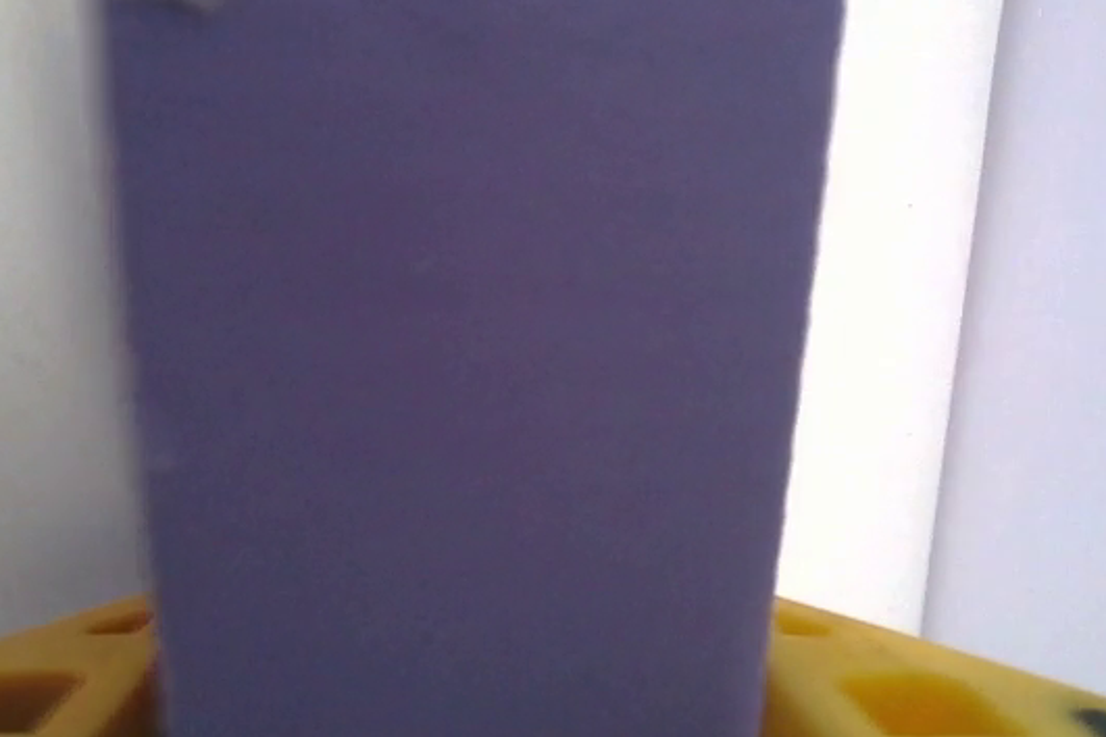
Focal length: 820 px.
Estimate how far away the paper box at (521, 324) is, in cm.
5.6
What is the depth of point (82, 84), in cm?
11.9
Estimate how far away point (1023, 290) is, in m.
0.445
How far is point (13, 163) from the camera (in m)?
0.114
